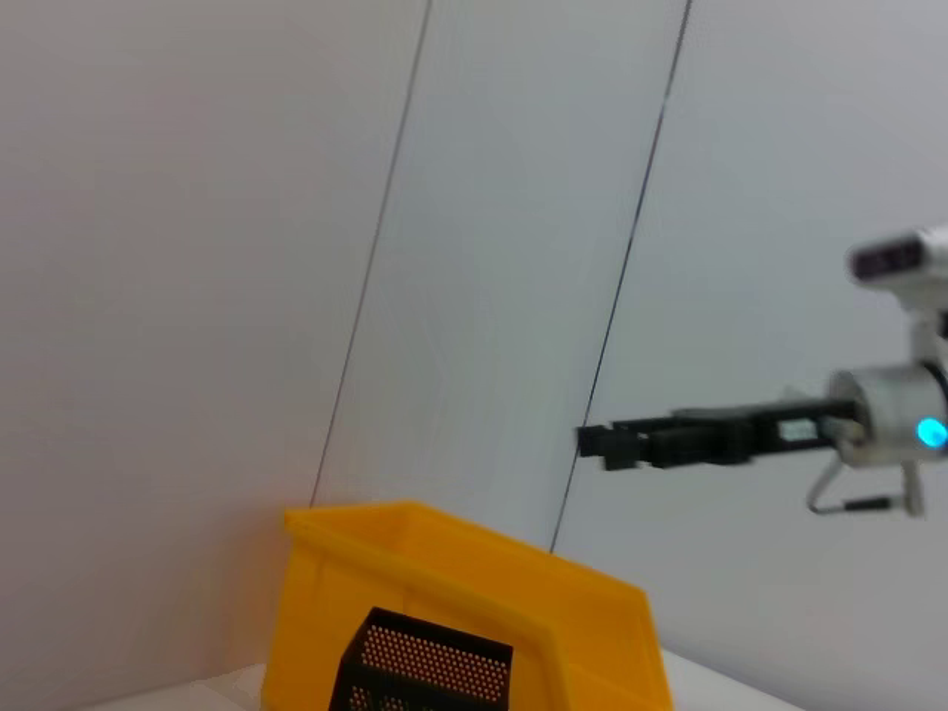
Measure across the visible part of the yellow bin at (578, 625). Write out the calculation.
True size ≈ 22.0 cm
Edge pixels: (280, 606), (648, 606)
Apparent size = 648 − 280 = 368 px
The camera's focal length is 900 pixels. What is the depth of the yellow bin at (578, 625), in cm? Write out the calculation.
Distance = focal length × true size / apparent size = 900 × 22.0 / 368 = 53.8 cm
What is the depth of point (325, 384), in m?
0.591
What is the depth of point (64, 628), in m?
0.462
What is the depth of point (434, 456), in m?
0.722
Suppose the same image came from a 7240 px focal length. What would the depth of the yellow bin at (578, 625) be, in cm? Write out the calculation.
Distance = focal length × true size / apparent size = 7240 × 22.0 / 368 = 432.8 cm
